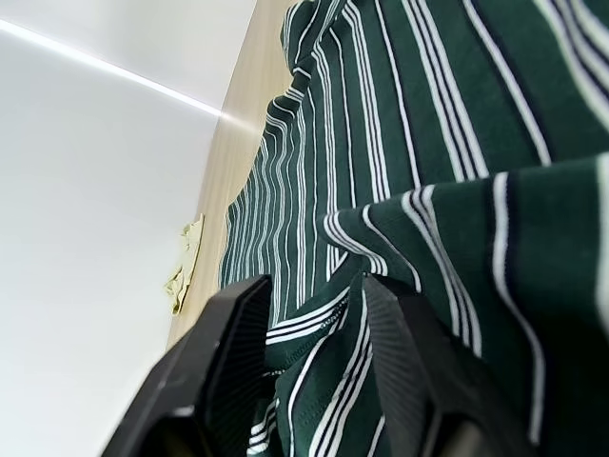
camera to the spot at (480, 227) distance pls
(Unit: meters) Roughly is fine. Depth: 0.08 meters.
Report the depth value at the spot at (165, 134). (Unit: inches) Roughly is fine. Depth: 32 inches.
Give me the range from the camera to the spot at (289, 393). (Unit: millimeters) Roughly 109 millimeters from the viewpoint.
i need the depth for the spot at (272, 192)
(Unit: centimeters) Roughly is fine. Around 24 centimeters.
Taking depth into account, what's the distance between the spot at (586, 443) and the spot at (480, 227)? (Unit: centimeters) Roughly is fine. It's about 5 centimeters.
